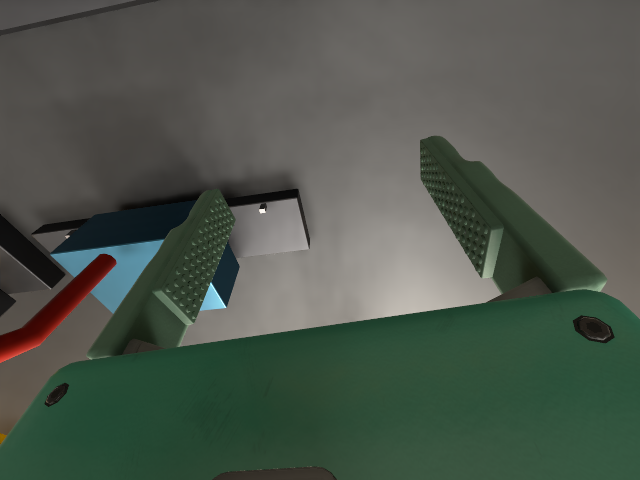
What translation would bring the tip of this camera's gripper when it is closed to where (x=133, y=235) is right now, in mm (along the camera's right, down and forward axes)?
(-182, 25, 121)

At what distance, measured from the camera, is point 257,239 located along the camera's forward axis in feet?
1.119

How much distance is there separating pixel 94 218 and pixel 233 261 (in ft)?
0.523

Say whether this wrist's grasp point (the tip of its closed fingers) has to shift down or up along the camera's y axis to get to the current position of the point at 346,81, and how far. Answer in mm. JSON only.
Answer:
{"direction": "up", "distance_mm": 118}

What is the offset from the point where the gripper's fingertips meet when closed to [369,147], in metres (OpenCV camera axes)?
(0.054, -0.070, 0.146)

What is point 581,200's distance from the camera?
33.2 cm

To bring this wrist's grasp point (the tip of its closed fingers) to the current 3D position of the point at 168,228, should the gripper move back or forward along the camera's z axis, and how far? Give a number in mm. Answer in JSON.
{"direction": "forward", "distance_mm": 120}

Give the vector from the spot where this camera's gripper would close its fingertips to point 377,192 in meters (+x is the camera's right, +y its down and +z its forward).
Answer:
(0.070, -0.027, 0.181)

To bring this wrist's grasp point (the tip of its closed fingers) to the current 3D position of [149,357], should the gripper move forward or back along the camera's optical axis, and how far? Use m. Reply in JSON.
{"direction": "back", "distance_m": 0.088}

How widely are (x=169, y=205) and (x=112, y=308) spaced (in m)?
0.141

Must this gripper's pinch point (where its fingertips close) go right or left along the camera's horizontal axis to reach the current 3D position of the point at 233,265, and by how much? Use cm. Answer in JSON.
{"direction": "left", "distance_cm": 11.1}

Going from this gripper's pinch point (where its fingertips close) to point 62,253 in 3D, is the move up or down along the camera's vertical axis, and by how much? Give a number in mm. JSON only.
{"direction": "down", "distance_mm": 43}

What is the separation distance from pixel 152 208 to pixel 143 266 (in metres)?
0.070

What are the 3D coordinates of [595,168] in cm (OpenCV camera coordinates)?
(31.3, -8.1, 30.5)

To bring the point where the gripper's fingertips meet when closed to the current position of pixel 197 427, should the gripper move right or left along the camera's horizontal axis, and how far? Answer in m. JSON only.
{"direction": "left", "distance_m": 0.018}

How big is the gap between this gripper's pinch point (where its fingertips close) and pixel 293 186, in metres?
0.181

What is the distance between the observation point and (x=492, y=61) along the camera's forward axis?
24.1cm

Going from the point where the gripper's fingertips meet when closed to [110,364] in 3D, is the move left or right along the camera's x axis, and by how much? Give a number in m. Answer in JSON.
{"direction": "left", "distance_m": 0.043}

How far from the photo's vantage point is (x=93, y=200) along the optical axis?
0.330 meters

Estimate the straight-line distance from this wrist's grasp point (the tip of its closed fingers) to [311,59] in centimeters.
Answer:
16.2
